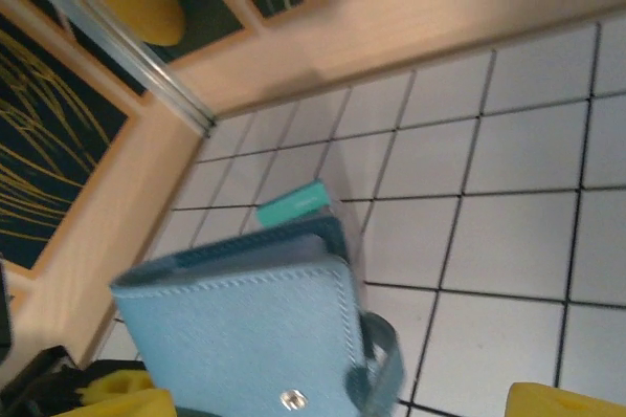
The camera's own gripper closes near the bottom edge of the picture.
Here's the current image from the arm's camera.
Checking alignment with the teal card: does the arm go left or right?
left

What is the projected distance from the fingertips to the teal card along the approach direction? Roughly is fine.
13 inches

